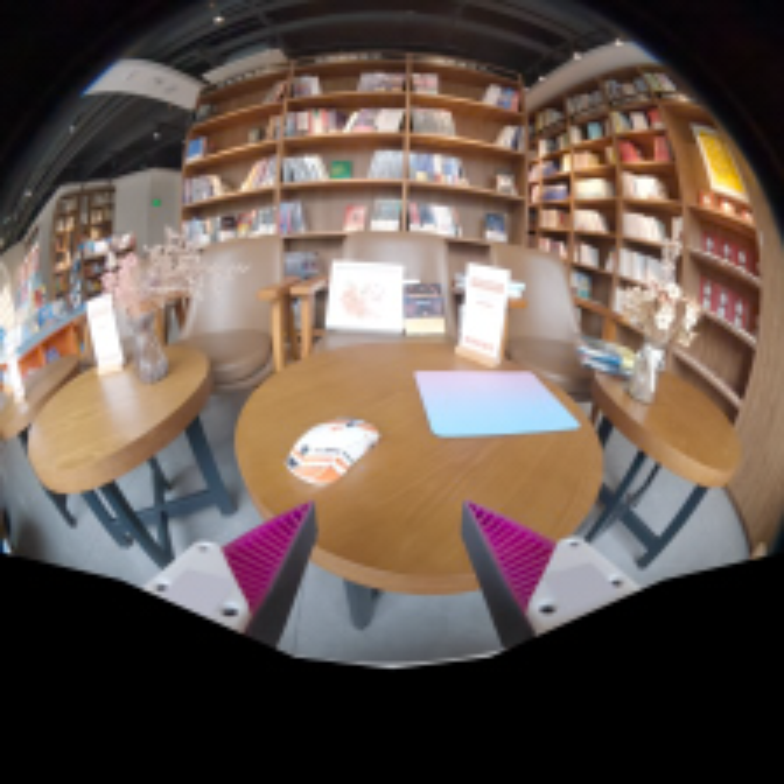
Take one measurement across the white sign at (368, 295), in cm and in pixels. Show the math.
Real size ≈ 26.7 cm
Opposite edges: (330, 295), (400, 295)
Apparent size = 400 - 330 = 70 px
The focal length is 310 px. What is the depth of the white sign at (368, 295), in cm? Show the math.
Depth = focal length × real size / apparent size = 310 × 26.7 / 70 = 118.2 cm
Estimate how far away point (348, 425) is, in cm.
38.4
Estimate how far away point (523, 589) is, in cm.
7.5
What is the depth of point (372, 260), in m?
1.169
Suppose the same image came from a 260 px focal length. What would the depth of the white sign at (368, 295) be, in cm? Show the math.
Depth = focal length × real size / apparent size = 260 × 26.7 / 70 = 99.2 cm
